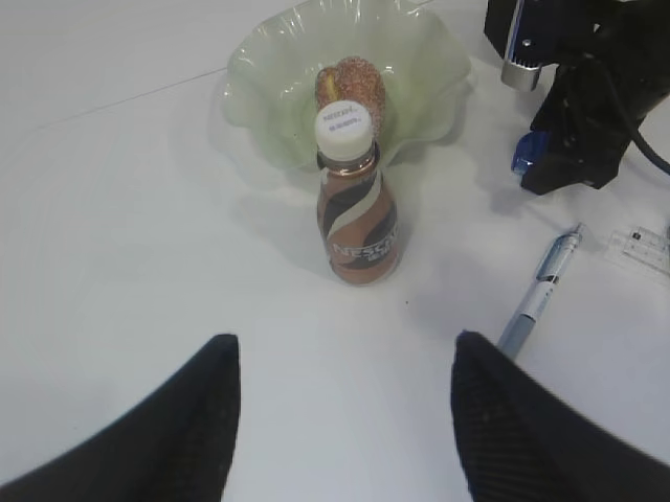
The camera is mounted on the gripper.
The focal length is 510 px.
Which of the bottle and the blue pen is at the greater distance from the camera? blue pen
Is the bottle small enough across to fit a 5.9 cm opening? Return a boolean. True
